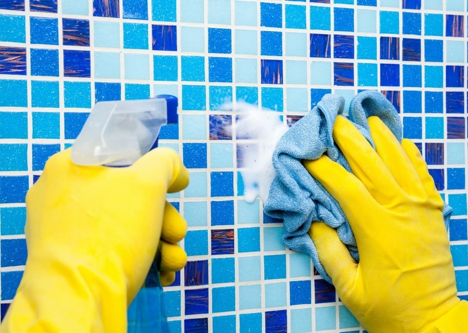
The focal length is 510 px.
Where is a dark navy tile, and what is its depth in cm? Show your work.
Location: (75, 32)
Edge pixels: (64, 18), (87, 46)
Size in pixels = √((87 − 64)² + (46 − 18)²) = 36 px
Physical size ≈ 2.6 cm
Distance from the camera = focal length × physical size ÷ size in pixels = 510 × 2.6 ÷ 36 = 36.8 cm
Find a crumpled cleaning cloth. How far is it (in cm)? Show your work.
Location: (307, 190)
Edge pixels: (289, 247), (359, 93)
Size in pixels = √((359 − 289)² + (247 − 93)²) = 169 px
Physical size ≈ 12.8 cm
Distance from the camera = focal length × physical size ÷ size in pixels = 510 × 12.8 ÷ 169 = 38.6 cm
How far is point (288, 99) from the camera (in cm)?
40.3
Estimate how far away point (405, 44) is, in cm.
42.3
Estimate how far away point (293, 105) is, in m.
0.404
